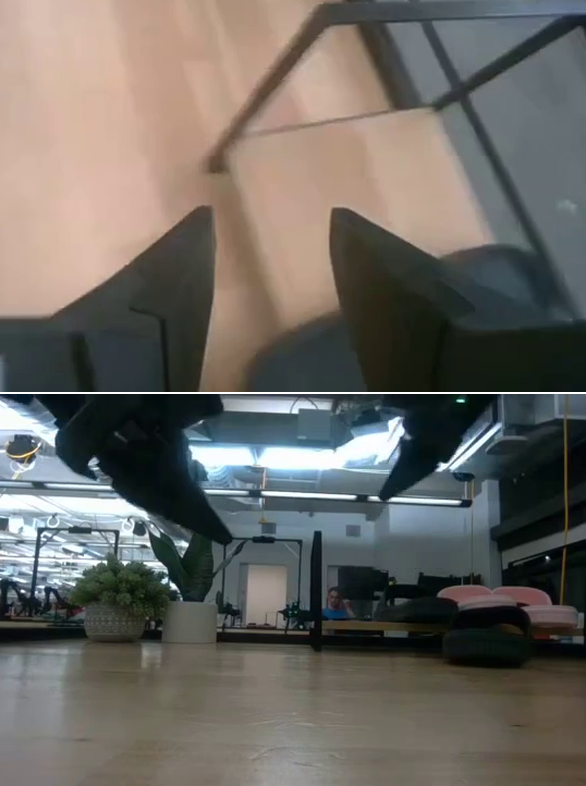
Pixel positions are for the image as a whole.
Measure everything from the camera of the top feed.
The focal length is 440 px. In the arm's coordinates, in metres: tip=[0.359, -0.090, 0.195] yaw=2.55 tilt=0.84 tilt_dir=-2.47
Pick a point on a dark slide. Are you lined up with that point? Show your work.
Dark slide: at (505, 275)
Where the gripper would land if lowered vertically: (149, 314)
Offset right in the picture ~ 0.203 m
Offset up in the picture ~ 0.019 m
Picture right, in the arm's axes = (cos(yaw), sin(yaw)) = (cos(2.55), sin(2.55)) = (-0.830, 0.558)
Picture up, in the arm's axes = (-sin(yaw), cos(yaw)) = (-0.558, -0.830)
Move = offset right * picture right + offset up * picture up = 0.203 * (-0.830, 0.558) + 0.019 * (-0.558, -0.830) = (-0.179, 0.098) m
Target = tip + move = (0.359, -0.090) + (-0.179, 0.098) = (0.180, 0.008) m
Distance to move = sqrt((-0.179)**2 + 0.098**2) = 0.204 m
Lined up (within 0.02 m)? 0.204 >= 0.02, so no
